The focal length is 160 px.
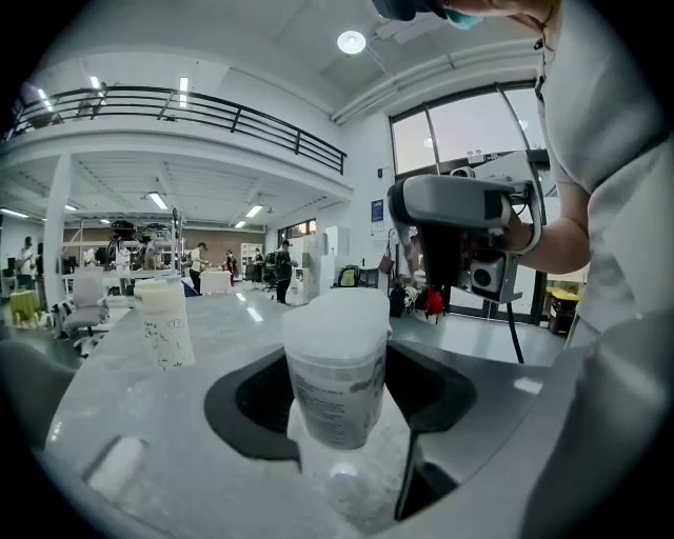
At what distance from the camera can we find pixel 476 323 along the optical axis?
77.72 inches

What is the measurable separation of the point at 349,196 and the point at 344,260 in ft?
4.907

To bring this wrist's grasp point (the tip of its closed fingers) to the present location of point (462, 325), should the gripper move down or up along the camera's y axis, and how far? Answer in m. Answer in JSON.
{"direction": "down", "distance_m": 0.871}

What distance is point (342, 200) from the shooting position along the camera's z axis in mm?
3585

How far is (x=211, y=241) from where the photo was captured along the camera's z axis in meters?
4.655

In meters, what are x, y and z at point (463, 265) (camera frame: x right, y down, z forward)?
(0.123, 0.000, 0.135)

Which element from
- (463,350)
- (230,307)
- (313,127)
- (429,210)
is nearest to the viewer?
(429,210)

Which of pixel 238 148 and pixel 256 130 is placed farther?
pixel 256 130

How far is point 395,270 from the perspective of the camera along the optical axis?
9.629 feet

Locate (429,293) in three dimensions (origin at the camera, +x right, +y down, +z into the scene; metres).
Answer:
(1.436, 0.448, 2.347)

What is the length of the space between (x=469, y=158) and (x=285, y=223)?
5.158 m

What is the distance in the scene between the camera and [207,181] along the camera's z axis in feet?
8.178

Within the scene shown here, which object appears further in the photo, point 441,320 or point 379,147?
point 379,147

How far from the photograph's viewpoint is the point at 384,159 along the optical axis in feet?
9.448

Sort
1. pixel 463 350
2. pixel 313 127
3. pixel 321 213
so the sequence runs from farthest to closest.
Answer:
pixel 321 213 → pixel 313 127 → pixel 463 350

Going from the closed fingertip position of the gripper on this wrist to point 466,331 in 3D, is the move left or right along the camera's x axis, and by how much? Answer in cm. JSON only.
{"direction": "right", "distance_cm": 177.9}

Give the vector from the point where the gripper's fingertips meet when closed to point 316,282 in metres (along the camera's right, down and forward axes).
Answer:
(-0.569, 0.366, 3.709)

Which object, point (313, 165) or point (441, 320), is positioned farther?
point (313, 165)

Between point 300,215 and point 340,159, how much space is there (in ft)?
6.671

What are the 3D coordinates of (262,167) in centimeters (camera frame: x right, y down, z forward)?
(-122.1, -155.2, 216.2)

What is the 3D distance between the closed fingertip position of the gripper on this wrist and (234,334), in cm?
42.4

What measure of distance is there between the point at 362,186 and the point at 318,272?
219.6 centimetres

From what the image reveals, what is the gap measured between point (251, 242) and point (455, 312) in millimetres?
6182

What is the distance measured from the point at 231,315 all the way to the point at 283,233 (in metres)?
5.274

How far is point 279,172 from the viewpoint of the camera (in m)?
2.363

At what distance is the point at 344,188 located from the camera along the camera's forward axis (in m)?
3.414

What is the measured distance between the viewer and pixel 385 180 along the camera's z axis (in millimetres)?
2907
